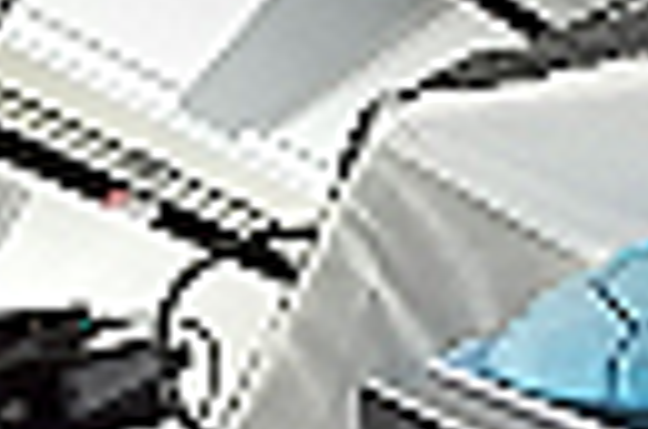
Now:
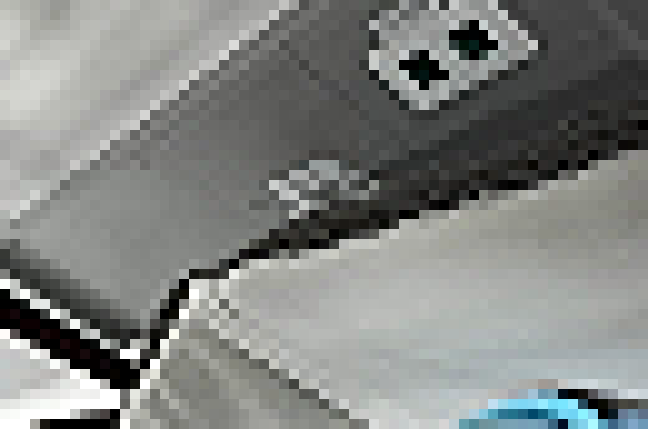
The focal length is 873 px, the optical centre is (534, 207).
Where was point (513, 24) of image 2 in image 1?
out of view
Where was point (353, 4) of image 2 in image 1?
out of view
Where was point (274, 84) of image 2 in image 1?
out of view
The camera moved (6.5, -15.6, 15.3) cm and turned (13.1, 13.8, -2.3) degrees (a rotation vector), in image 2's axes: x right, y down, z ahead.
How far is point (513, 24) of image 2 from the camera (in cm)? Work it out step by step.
Match in image 1: out of view, so can't triangulate
Depth by eye ≈ 30.6 cm
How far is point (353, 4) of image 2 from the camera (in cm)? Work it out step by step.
Match in image 1: out of view, so can't triangulate
Depth by eye ≈ 32.1 cm
